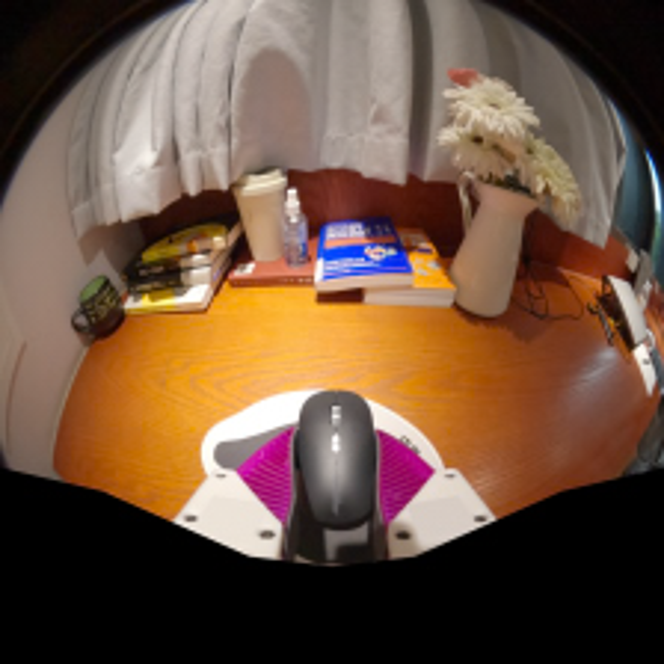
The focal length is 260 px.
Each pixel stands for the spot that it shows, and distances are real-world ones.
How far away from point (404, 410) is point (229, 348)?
0.813 feet

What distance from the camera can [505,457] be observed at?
0.738 feet

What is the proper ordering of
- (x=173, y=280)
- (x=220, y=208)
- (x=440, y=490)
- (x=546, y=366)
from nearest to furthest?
(x=440, y=490)
(x=546, y=366)
(x=173, y=280)
(x=220, y=208)

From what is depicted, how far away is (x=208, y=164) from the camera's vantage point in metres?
0.27

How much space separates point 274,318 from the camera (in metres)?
0.39

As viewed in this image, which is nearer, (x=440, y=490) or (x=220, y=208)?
(x=440, y=490)

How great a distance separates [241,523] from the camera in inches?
2.52

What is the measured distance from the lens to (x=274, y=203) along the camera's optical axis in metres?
0.37

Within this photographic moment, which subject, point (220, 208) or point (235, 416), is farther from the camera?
point (220, 208)

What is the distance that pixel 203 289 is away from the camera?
401 mm

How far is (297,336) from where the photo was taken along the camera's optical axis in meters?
0.36

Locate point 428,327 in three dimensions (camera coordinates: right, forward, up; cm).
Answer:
(14.3, 37.1, 0.5)

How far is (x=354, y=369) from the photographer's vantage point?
12.74 inches

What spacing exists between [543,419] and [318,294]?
1.322 ft

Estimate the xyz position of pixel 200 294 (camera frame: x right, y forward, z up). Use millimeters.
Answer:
(-222, 393, 61)

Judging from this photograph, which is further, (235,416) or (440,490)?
(235,416)

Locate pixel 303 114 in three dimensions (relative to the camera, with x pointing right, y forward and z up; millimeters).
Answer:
(-45, 295, 340)

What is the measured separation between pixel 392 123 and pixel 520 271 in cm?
46.6

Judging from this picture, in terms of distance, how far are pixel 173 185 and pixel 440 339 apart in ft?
1.48

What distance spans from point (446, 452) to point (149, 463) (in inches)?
13.75

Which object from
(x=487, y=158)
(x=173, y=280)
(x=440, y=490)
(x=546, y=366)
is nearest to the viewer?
(x=440, y=490)

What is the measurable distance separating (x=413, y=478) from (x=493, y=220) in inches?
14.32

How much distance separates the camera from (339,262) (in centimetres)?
40.1
